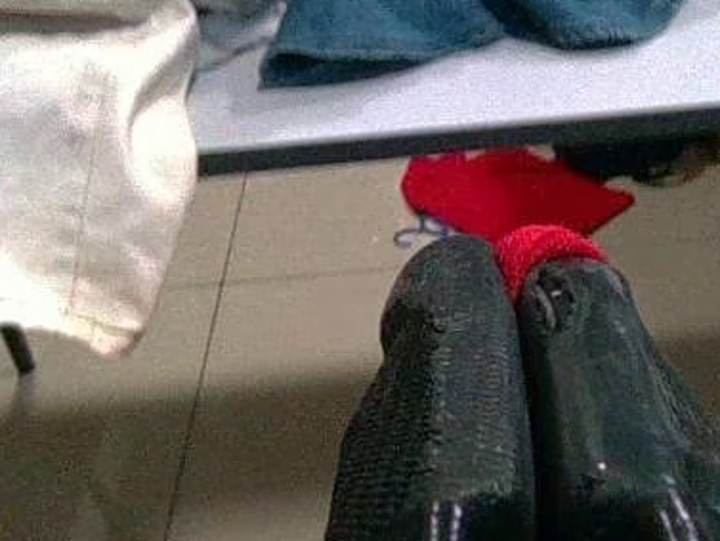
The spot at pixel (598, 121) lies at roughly 39cm from the camera.
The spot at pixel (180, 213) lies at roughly 37cm from the camera.
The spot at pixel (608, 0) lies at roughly 49cm from the camera.
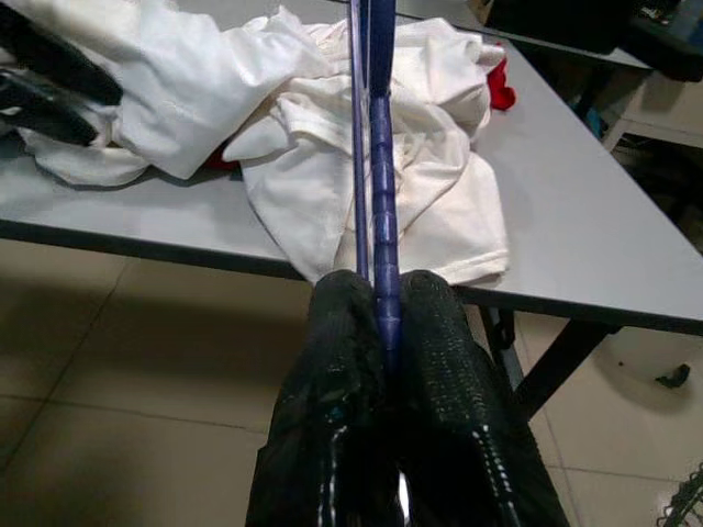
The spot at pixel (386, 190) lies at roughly 10cm from the camera.
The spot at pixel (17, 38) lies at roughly 26cm from the camera.
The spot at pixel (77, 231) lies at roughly 27cm from the camera.
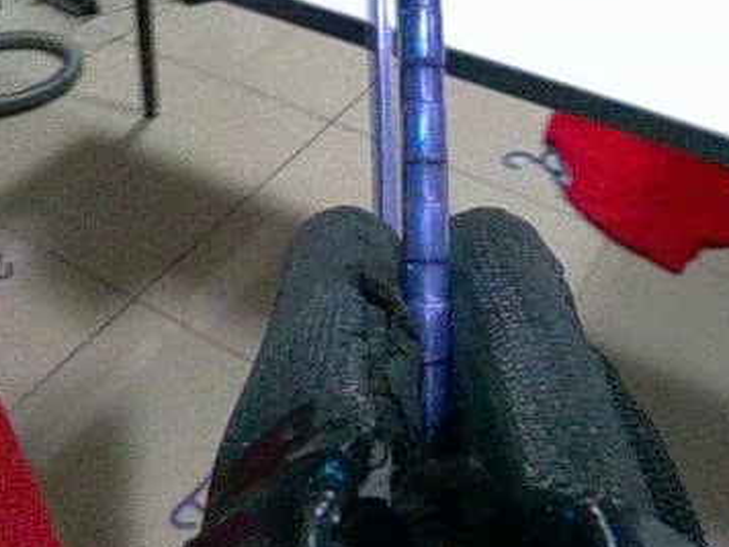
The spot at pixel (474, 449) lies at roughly 6cm from the camera.
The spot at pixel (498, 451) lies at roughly 6cm from the camera.
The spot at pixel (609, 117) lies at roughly 38cm from the camera.
